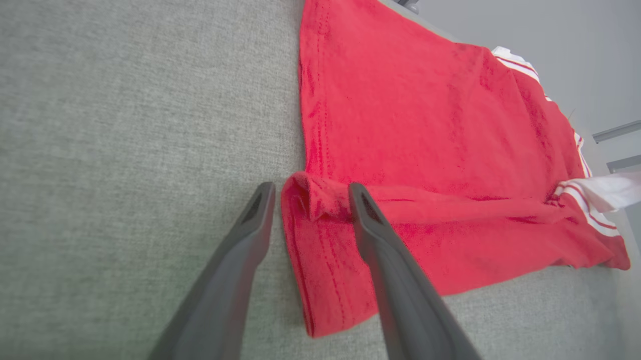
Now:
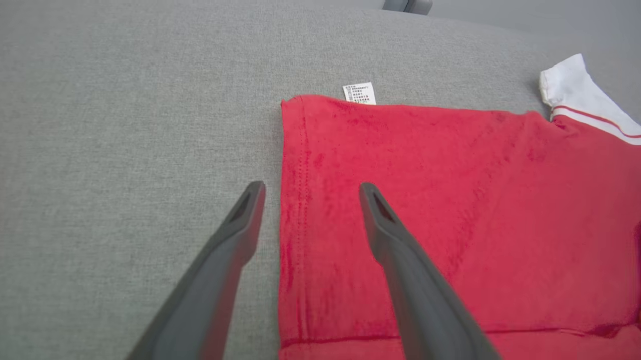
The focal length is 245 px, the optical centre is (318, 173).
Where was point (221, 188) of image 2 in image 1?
[174, 174]
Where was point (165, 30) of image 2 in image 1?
out of view
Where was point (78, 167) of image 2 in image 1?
out of view
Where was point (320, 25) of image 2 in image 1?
out of view
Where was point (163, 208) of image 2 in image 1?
[62, 194]
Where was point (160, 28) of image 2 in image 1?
out of view
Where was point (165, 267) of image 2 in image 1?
[55, 300]
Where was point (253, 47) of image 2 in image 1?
out of view
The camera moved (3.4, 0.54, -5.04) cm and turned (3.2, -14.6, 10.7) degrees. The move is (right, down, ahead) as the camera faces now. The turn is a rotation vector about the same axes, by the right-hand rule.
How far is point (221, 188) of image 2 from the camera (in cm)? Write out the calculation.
In image 1: (174, 174)
Lens distortion: small
Corrected for the turn = (174, 174) rotated by (-3.2, 14.6, -10.7) degrees = (251, 206)
Shift in x = 251 - 221 = 30 px
Pixels from centre = 251 - 318 = -67 px
Depth = (focal length * move right - pixels from centre * move ahead) / shift = (245 * 3.4 - (-67) * (-5.04)) / 30 = (833 - 337.68) / 30 = 495.32 / 30 = 16.5 cm
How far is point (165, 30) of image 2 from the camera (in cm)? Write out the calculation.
In image 1: out of view, so can't triangulate
Depth ≈ 22.6 cm
